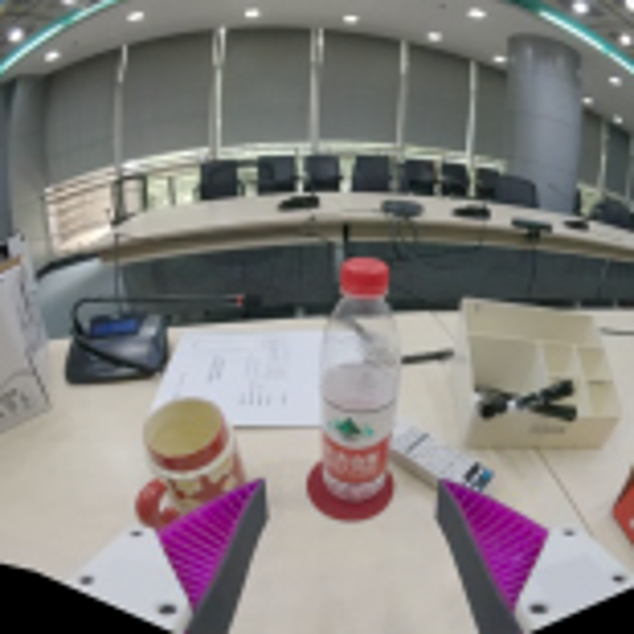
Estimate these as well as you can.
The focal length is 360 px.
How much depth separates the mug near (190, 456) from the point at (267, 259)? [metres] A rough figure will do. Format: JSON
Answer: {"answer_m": 1.7}
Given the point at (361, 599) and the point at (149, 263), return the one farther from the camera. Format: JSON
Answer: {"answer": "point at (149, 263)"}
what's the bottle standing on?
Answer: the bottle is standing on a round red coaster.
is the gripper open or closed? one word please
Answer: open
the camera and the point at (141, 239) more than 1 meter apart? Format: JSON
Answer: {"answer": true}
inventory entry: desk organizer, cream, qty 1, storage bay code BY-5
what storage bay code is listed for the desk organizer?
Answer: the storage bay code listed is BY-5.
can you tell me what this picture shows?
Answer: a gripper faces a table in a meeting room with a red-capped bottle, a patterned mug, some paper and an organizer box on it, and a row of dark chairs in the background.
